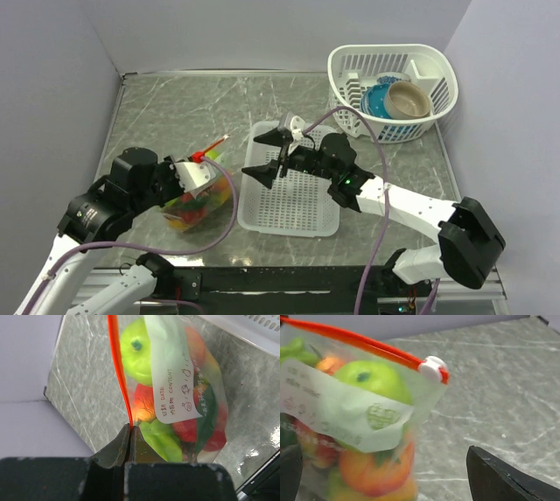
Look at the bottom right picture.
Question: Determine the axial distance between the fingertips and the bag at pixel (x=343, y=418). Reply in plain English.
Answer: About 6.7 cm.

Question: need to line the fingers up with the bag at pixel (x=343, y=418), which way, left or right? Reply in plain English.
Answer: My answer: left.

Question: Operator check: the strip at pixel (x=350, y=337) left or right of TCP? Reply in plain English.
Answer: Left, judging by the image.

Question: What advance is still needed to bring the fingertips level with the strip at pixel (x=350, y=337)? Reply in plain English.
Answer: Approx. 9.9 cm.

